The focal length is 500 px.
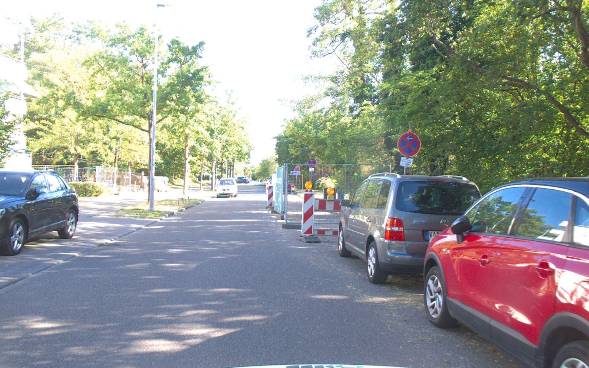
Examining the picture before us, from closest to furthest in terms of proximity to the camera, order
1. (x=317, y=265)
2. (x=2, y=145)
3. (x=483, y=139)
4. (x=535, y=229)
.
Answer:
(x=535, y=229) < (x=317, y=265) < (x=483, y=139) < (x=2, y=145)

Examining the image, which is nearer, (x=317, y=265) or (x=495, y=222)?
(x=495, y=222)

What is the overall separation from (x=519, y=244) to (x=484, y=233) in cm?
72

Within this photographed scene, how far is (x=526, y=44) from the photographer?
7.03 meters

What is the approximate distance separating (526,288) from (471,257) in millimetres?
958

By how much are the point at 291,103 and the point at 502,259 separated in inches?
1073

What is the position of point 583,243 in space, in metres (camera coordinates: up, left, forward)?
(-0.37, -1.76, 3.06)

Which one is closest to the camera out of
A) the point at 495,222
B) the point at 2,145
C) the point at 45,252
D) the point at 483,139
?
the point at 495,222

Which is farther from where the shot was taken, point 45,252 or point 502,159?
point 502,159

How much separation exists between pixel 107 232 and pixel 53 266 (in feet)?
17.6

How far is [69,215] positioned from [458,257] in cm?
1013

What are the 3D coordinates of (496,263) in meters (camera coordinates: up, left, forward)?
(-0.64, -1.60, 4.01)

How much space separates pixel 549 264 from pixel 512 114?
10441 millimetres

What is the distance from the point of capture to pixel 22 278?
7.72 meters

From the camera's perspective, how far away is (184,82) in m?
25.2

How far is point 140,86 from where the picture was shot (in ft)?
89.3

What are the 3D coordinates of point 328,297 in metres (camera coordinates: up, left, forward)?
(-1.47, -0.38, 6.58)

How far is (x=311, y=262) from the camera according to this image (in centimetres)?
928

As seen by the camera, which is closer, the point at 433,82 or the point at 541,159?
the point at 541,159

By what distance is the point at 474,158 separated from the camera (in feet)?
41.9

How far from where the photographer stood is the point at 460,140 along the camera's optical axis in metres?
12.8

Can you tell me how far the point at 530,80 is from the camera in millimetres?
12787

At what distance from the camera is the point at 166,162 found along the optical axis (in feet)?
232
